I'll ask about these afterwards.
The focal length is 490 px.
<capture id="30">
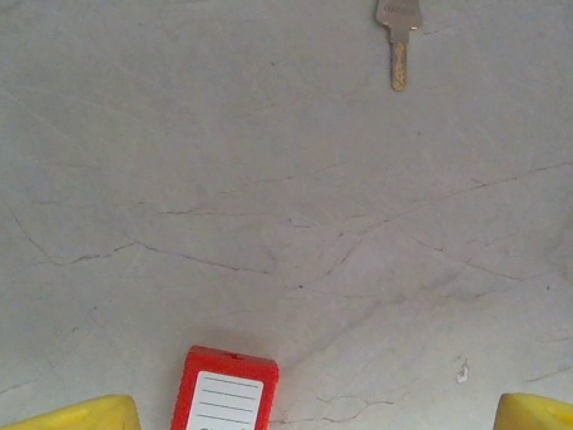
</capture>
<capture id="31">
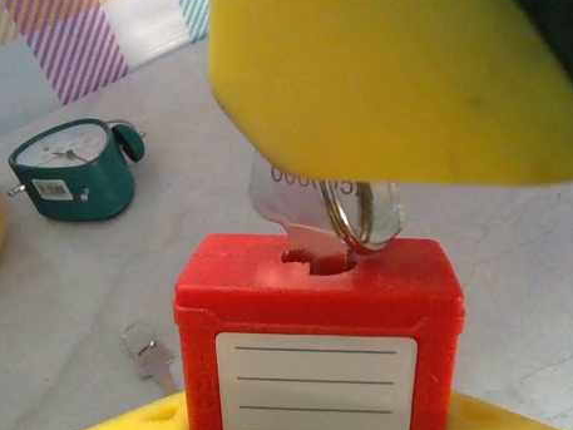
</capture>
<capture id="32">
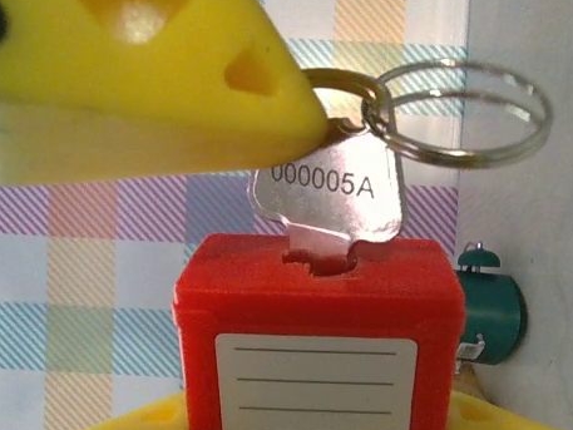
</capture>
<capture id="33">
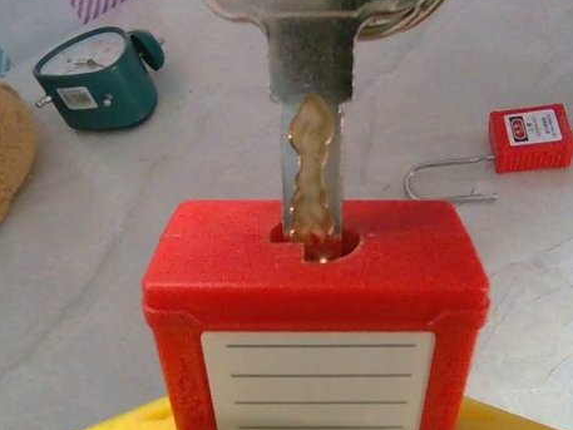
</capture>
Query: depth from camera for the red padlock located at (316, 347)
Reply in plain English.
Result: It's roughly 5.5 centimeters from the lens.
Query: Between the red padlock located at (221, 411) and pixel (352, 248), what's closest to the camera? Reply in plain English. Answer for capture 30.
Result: The red padlock located at (221, 411) is the nearer one.
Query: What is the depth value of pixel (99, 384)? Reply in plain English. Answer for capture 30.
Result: 21.2 centimeters from the camera.
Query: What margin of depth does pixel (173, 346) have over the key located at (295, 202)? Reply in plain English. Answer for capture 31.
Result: 25.9 centimeters, approximately.
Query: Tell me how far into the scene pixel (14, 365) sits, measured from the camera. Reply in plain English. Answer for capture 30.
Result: Around 20.9 centimeters.
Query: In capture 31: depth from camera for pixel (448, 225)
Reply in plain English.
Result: Roughly 36.2 centimeters from the viewpoint.
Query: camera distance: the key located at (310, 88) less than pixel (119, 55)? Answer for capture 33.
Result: yep
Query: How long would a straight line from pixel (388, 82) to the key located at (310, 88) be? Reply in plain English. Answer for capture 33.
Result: Around 36.1 centimeters.
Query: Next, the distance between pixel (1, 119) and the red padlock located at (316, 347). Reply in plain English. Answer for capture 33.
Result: I get 39.2 centimeters.
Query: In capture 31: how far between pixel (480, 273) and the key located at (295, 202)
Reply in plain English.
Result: Around 29.3 centimeters, point to point.
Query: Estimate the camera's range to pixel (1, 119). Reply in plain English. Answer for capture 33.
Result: Depth: 37.4 centimeters.
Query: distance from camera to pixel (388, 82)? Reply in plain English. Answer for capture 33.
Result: I'd estimate 38.9 centimeters.
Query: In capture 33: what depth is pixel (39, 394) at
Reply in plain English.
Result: I'd estimate 30.1 centimeters.
